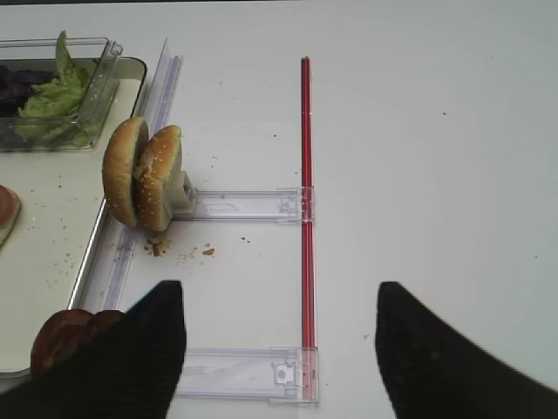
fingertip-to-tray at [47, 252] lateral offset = left: 8.2 inches
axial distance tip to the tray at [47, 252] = 9.5 inches
